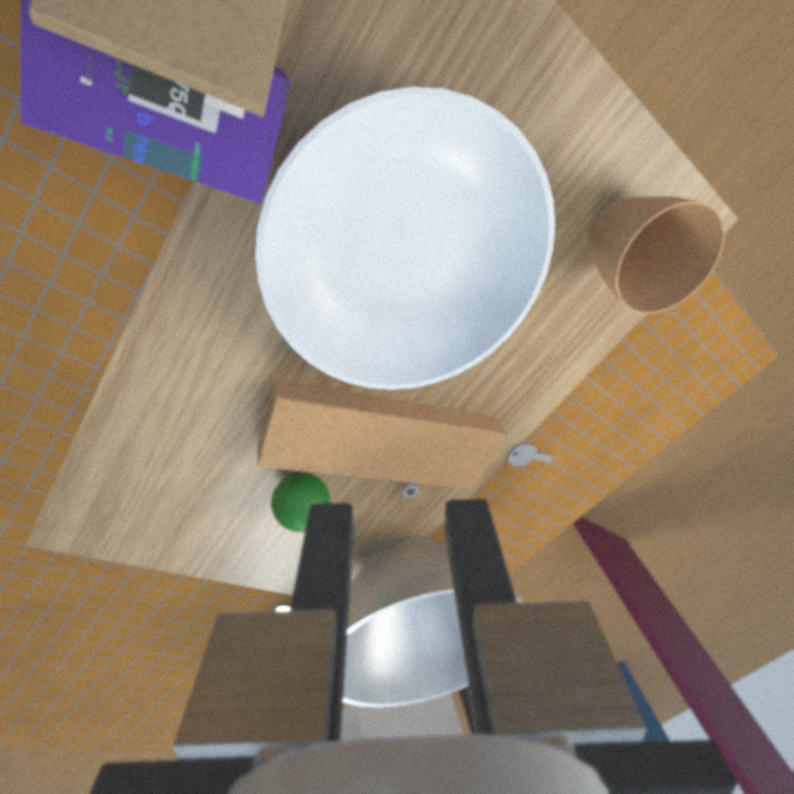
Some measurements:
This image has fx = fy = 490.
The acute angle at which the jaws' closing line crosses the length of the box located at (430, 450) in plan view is 21 degrees.
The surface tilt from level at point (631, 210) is 78 degrees.
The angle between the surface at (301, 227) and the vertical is 56 degrees.
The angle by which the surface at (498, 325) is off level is 56 degrees.
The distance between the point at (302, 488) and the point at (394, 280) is 156 mm.
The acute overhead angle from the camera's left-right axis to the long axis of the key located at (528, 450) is 22 degrees.
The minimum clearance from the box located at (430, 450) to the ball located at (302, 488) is 9 mm.
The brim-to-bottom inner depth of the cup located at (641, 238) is 48 mm.
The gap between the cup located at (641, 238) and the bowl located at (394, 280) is 32 mm.
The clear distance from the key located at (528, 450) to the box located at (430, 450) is 30 mm.
